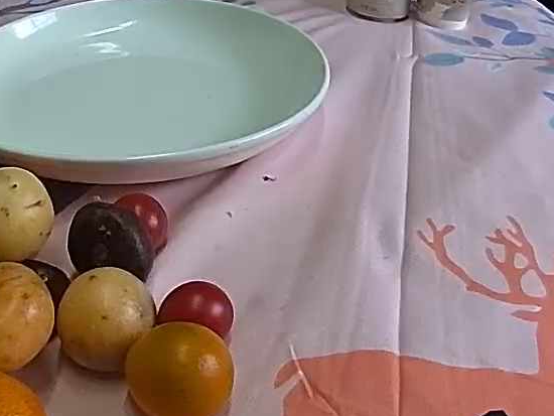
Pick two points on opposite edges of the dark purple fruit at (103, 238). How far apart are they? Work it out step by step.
Real size: about 3.7 cm
Endpoints: (69, 234), (151, 244)
Apparent size = sqrt((151 - 69)^2 + (244 - 234)^2) = 83 px
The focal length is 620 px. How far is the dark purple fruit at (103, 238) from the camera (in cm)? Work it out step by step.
Depth = focal length * real size / apparent size = 620 * 3.7 / 83 = 27.6 cm
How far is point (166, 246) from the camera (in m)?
0.298
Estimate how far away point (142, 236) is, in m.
0.261
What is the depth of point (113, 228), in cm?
25.7
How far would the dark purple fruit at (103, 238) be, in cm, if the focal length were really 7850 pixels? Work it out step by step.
Depth = focal length * real size / apparent size = 7850 * 3.7 / 83 = 349.9 cm
